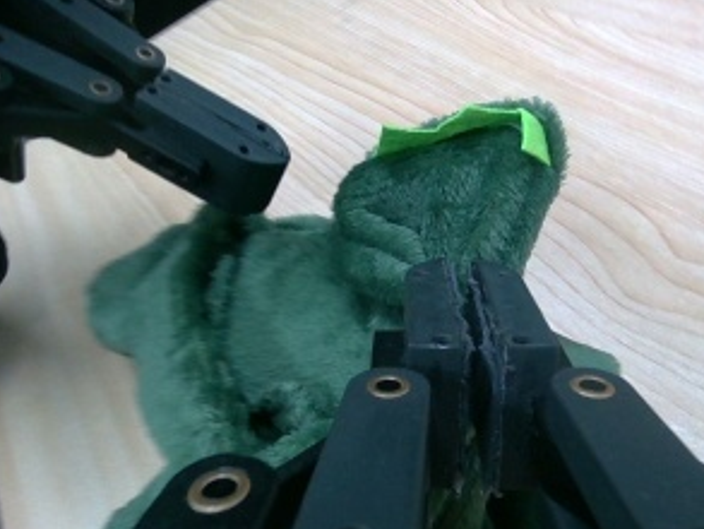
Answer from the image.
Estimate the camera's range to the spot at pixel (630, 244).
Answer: 19 cm.
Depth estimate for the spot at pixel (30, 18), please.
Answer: 15 cm.
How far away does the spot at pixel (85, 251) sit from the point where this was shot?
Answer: 31 cm.
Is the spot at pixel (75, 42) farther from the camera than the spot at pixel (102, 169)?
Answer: No.
